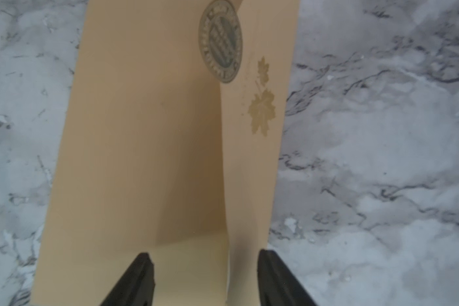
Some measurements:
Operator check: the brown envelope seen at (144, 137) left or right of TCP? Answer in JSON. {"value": "left"}
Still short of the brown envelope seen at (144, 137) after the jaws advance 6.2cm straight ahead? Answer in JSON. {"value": false}
